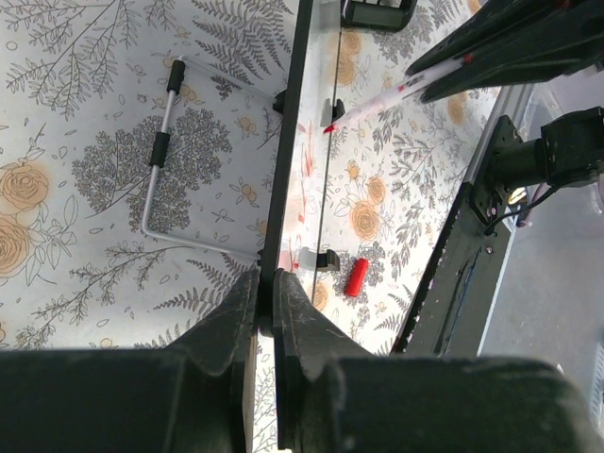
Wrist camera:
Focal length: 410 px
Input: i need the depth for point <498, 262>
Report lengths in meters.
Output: 0.592 meters
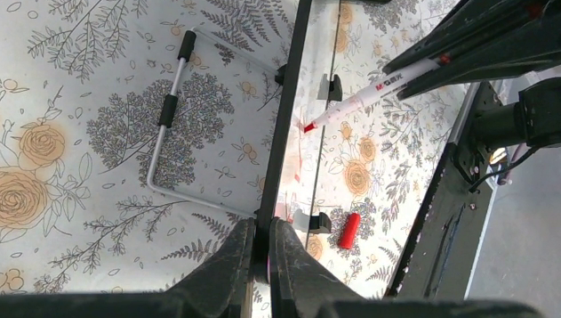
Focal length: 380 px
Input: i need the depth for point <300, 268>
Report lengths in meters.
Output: 0.091 meters
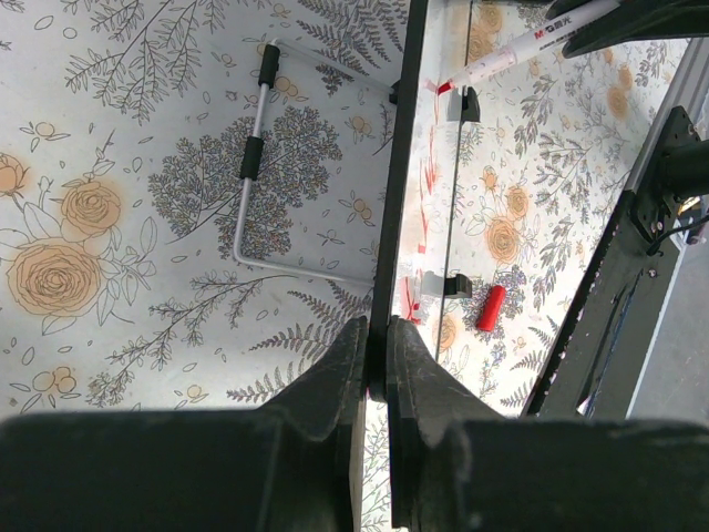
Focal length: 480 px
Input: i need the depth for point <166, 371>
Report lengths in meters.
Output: 0.273 meters
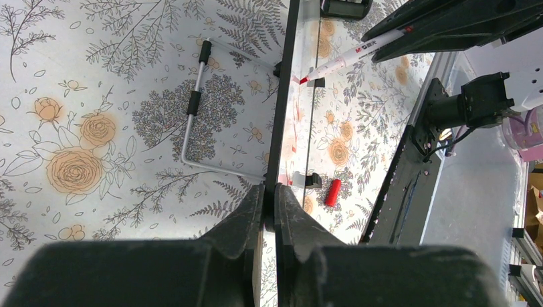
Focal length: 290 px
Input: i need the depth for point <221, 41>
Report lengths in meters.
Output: 0.347 meters
